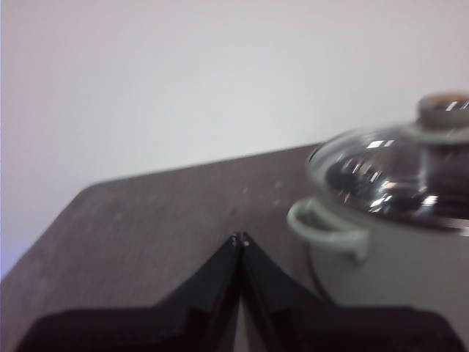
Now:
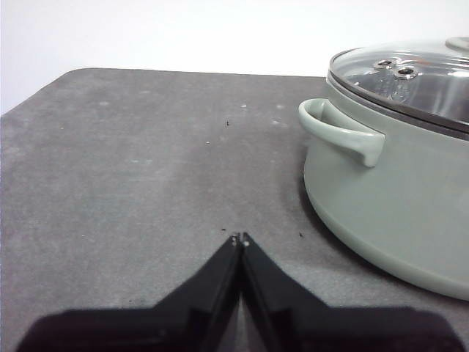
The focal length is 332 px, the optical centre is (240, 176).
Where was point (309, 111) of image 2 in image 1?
[298, 215]
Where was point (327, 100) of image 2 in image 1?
[313, 197]
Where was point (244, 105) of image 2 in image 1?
[245, 191]
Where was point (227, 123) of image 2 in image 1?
[232, 213]
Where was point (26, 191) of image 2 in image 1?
hidden
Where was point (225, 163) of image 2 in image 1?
hidden
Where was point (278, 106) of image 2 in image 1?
[277, 185]
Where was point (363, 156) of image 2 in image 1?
[353, 255]
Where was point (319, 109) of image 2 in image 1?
[307, 210]
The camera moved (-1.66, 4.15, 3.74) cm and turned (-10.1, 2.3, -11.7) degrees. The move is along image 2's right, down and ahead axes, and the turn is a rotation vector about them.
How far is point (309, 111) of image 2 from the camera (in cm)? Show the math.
Same point in image 1: (298, 215)
Lens distortion: small
Without the rotation = (298, 215) rotated by (10.1, -2.3, 11.7) degrees = (281, 166)
Disparity in y = 166 − 111 = 55 px
Pixels from centre = 166 − 176 = -10 px
Depth = (focal length × move down − pixels from centre × move ahead) ÷ disparity = (332 × 4.15 − (-10) × 3.74) ÷ 55 = (1377.8 − (-37.4)) ÷ 55 = 1415.2 ÷ 55 = 25.7 cm
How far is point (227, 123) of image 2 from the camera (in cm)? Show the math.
Same point in image 1: (232, 213)
Lens distortion: small
Without the rotation = (232, 213) rotated by (10.1, -2.3, 11.7) degrees = (217, 151)
Disparity in y = 151 − 123 = 28 px
Pixels from centre = 151 − 176 = -25 px
Depth = (focal length × move down − pixels from centre × move ahead) ÷ disparity = (332 × 4.15 − (-25) × 3.74) ÷ 28 = (1377.8 − (-93.5)) ÷ 28 = 1471.3 ÷ 28 = 52.5 cm
